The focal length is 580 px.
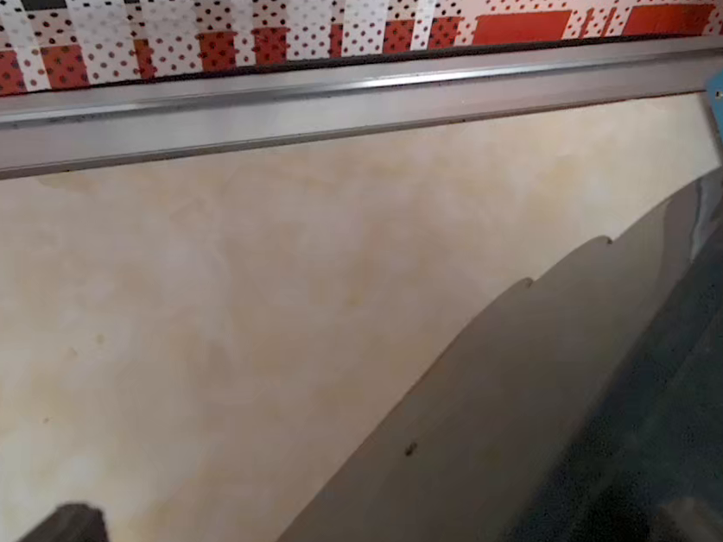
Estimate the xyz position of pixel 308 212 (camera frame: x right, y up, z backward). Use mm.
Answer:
(-27, 30, -301)

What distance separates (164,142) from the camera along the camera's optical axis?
308 mm

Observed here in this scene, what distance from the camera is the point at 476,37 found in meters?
0.368

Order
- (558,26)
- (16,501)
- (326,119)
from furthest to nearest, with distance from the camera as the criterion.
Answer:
(558,26), (326,119), (16,501)

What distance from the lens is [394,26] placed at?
34.5 centimetres

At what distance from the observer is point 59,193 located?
0.280 meters

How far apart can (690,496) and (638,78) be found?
346mm

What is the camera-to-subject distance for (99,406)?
263 millimetres

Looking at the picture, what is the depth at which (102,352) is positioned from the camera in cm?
26.8

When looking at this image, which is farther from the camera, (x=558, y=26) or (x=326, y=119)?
(x=558, y=26)

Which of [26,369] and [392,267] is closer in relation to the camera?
[26,369]

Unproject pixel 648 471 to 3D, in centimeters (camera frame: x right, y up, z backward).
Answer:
(4.9, -3.1, -10.2)

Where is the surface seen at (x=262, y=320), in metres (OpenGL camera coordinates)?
(-0.047, -0.021, -0.285)

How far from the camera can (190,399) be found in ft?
0.890

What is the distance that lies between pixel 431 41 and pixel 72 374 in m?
0.267

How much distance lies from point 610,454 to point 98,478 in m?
0.224

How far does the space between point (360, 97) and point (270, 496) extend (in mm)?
208

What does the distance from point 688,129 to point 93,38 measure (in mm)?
354

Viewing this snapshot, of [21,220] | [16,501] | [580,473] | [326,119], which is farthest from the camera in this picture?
[326,119]

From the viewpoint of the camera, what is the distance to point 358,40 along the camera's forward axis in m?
0.345

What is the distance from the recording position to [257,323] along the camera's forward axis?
28.4cm

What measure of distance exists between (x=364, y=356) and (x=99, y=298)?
0.126 metres

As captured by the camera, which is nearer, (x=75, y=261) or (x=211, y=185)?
(x=75, y=261)
